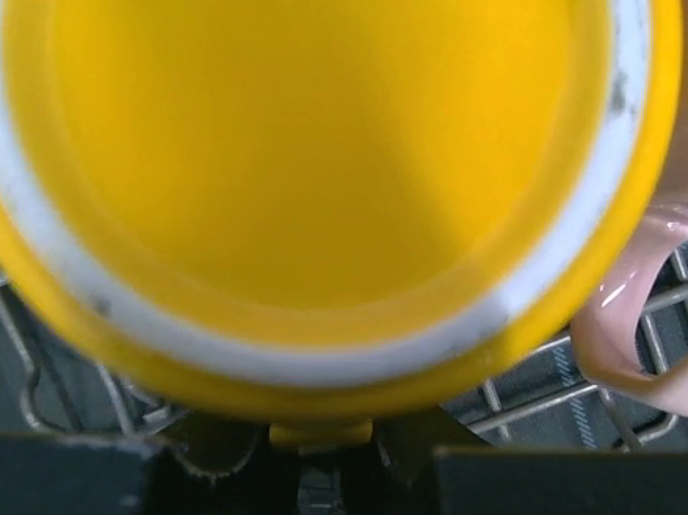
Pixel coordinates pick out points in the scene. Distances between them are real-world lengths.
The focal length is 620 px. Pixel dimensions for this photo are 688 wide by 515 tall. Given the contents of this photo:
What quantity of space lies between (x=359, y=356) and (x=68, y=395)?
0.449 ft

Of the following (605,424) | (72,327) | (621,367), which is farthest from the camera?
(605,424)

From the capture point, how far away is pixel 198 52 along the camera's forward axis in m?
0.07

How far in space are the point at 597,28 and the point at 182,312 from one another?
5.4 centimetres

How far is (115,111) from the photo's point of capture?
6.7cm

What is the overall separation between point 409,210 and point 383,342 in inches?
0.59

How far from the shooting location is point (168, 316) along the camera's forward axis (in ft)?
0.21

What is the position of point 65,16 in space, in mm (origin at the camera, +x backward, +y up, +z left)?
(-66, 26, 30)

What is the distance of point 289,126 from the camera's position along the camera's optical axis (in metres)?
0.07

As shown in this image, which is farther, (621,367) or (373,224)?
(621,367)

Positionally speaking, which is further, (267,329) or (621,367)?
(621,367)

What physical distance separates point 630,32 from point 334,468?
0.230 feet

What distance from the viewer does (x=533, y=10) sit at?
2.70 inches

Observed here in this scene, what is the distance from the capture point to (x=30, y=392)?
173 mm

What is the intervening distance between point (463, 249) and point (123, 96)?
1.63 inches

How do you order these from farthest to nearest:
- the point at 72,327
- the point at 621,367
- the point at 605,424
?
the point at 605,424 > the point at 621,367 > the point at 72,327

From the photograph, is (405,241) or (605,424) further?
(605,424)

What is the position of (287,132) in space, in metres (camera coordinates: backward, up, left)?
(-0.069, 0.014, 0.006)

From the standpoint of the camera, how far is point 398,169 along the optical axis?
0.227 ft

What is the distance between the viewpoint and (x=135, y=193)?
0.07 metres

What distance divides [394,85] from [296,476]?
0.205 ft

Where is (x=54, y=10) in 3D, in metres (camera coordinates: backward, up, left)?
(-0.066, 0.027, 0.031)

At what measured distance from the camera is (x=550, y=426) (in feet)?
0.55
